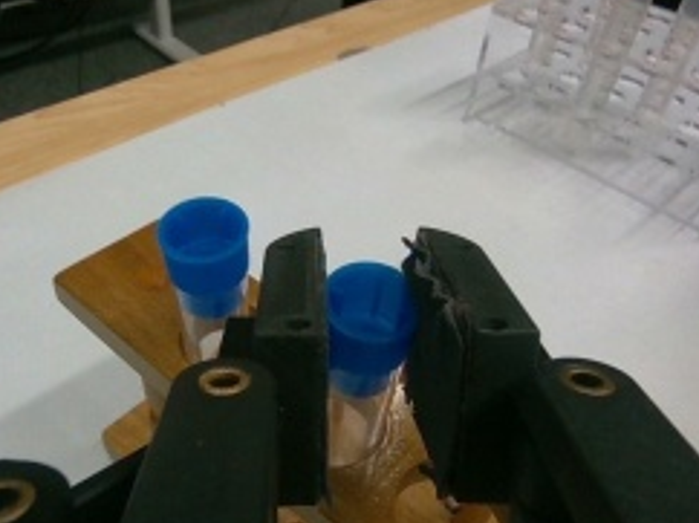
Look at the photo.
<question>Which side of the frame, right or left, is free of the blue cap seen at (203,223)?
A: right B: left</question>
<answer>A</answer>
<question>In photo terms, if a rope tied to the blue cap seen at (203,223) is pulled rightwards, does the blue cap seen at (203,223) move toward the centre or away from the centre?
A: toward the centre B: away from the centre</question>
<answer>A</answer>
